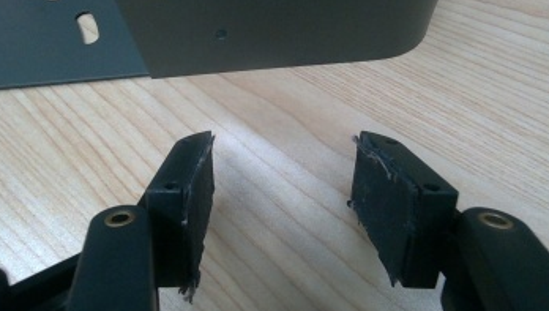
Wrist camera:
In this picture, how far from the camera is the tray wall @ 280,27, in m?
~0.122m
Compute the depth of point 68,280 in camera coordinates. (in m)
~0.060m
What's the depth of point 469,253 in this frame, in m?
~0.063m
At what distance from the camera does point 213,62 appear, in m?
~0.135m
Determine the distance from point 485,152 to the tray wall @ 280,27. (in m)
~0.082m
